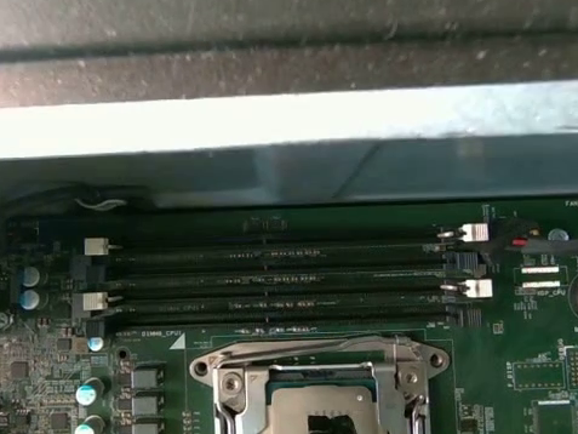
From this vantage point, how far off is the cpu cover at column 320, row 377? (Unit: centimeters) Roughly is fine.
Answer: Approx. 19 centimeters.
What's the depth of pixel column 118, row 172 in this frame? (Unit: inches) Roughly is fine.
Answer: Approx. 6 inches.
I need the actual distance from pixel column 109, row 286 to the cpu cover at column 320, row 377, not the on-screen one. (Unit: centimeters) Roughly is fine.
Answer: Approx. 9 centimeters.
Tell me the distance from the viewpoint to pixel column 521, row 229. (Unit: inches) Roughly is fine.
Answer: Approx. 7 inches.
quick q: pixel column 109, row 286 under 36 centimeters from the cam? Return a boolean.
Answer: True
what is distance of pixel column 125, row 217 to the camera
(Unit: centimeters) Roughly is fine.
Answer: Approx. 19 centimeters.
